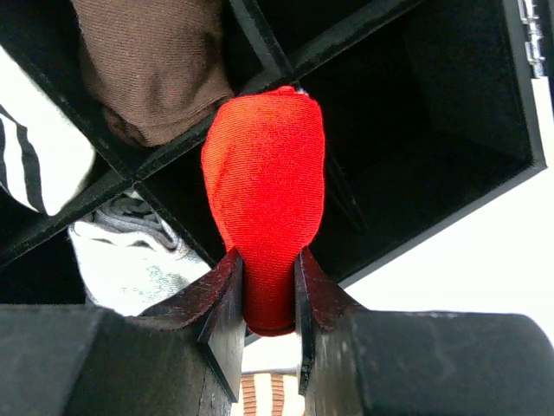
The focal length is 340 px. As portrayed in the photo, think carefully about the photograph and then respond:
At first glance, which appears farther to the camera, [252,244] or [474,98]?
[474,98]

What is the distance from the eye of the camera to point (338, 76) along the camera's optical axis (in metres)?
0.189

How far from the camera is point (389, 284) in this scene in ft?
0.870

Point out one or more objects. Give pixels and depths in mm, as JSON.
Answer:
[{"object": "red sock", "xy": [264, 173], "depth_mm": 114}, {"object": "grey-white roll", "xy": [130, 251], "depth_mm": 150}, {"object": "brown roll", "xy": [151, 65], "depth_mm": 131}]

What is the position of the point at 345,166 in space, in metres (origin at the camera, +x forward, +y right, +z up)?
(0.215, 0.039, 0.025)

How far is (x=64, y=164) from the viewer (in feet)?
0.489

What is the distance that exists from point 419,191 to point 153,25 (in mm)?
143

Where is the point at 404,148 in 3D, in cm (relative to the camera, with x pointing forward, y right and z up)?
(21.4, 7.6, 3.6)

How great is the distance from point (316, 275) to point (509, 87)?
0.113m

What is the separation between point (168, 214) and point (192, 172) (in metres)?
0.034

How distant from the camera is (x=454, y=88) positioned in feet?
0.558

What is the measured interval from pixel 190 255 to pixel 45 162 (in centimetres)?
7.5

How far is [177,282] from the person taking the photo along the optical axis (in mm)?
174

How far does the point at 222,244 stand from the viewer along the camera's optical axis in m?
0.171

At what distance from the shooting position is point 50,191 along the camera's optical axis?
15.3 centimetres

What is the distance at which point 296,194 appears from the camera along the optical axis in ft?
0.383

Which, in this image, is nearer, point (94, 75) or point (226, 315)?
point (226, 315)

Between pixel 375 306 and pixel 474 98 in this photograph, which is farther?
pixel 375 306
